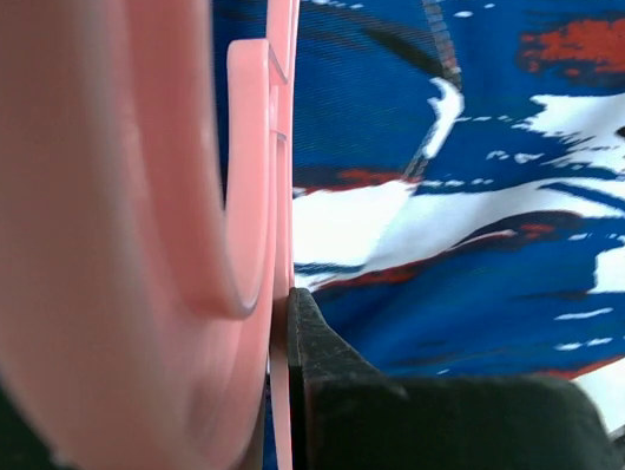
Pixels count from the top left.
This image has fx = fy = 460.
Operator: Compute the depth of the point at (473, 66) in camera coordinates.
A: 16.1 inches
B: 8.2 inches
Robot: B
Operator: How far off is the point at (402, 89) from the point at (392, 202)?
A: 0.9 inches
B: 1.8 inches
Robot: B
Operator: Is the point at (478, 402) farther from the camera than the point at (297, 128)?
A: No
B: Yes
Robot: A
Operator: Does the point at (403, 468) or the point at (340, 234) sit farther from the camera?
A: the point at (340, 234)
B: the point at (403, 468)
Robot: A
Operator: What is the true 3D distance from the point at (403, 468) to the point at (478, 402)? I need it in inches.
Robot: 0.3 inches
